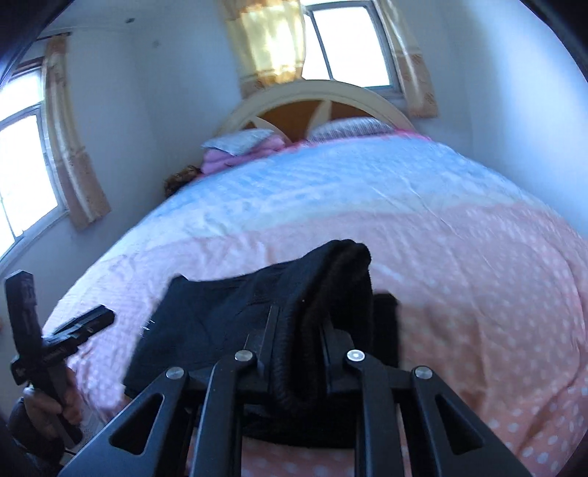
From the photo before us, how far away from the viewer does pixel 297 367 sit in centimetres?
8.1

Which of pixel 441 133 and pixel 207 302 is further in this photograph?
pixel 441 133

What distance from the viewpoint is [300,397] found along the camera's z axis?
0.072 metres

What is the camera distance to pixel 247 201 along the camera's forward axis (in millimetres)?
667

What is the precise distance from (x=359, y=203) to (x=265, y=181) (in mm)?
457

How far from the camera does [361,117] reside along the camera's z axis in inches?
56.08

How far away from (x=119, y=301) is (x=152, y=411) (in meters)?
0.480

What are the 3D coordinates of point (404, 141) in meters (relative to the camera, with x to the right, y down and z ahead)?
(0.580, -0.593, 0.991)

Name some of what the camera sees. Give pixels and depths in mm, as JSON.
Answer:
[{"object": "black pants", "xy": [228, 316], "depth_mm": 221}]

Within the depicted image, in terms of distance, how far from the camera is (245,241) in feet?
1.473

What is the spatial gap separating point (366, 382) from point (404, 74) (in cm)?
203.9

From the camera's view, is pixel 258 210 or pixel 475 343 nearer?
pixel 475 343

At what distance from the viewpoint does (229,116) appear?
65.41 inches

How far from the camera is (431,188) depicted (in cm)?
46.0

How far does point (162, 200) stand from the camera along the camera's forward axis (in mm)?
1907

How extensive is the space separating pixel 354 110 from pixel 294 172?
1.129 m

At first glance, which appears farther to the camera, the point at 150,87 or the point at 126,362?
the point at 150,87

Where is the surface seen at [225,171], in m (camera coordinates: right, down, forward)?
(-0.436, -0.520, 1.318)
